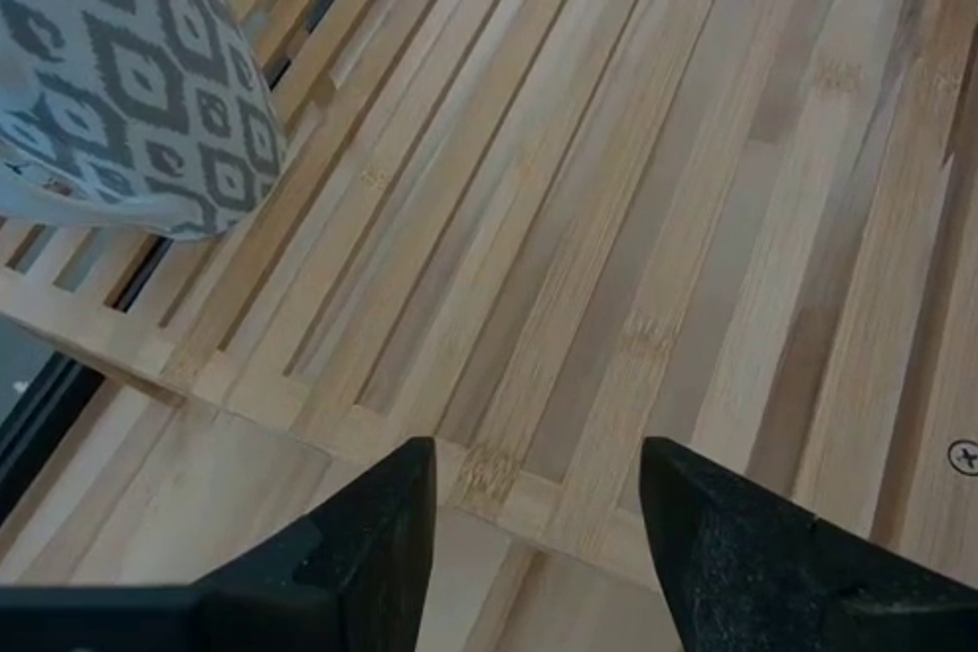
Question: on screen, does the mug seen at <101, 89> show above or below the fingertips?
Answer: above

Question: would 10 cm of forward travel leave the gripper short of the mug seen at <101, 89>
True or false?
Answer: false

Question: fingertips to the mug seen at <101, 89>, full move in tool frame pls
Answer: left by 11.0 cm, up by 6.5 cm and forward by 7.8 cm

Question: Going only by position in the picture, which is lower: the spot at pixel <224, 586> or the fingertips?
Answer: the spot at pixel <224, 586>

